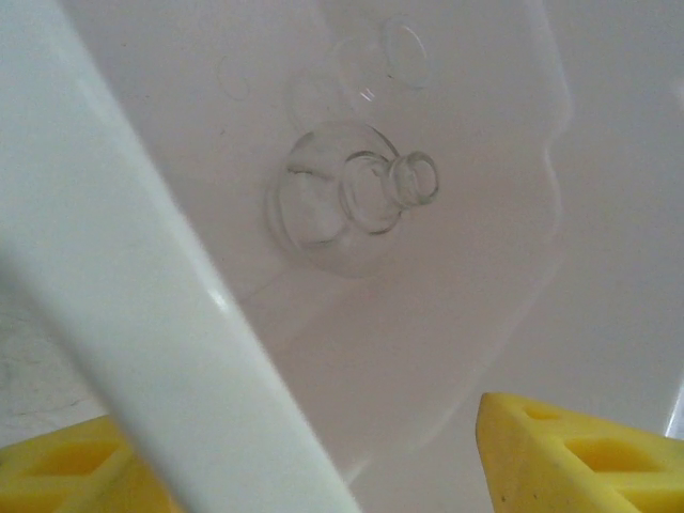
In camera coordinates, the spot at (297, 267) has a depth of 0.24 metres.
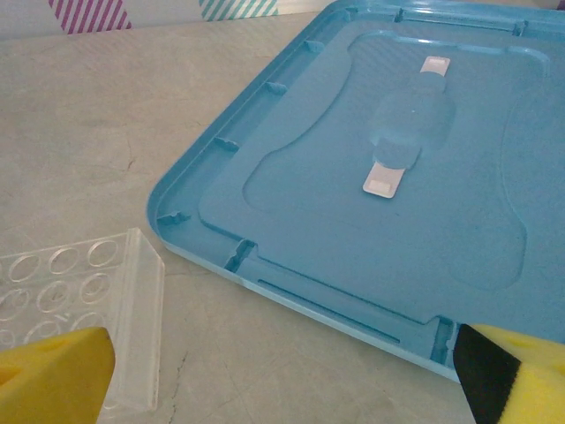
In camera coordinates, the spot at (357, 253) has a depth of 0.18 metres.
